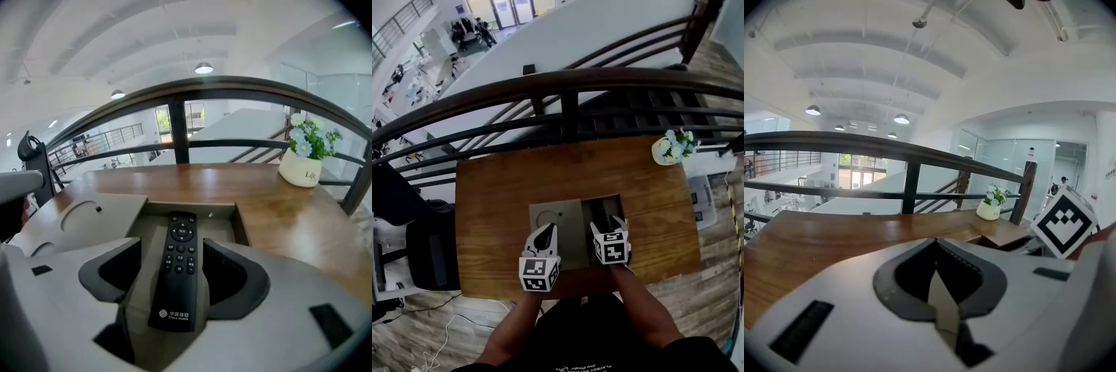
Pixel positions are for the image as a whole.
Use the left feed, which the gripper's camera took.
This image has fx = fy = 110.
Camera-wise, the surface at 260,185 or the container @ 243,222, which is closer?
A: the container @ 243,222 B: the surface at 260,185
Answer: A
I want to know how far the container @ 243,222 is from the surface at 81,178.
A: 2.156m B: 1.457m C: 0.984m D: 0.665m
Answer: D
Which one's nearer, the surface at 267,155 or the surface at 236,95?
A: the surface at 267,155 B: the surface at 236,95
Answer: B
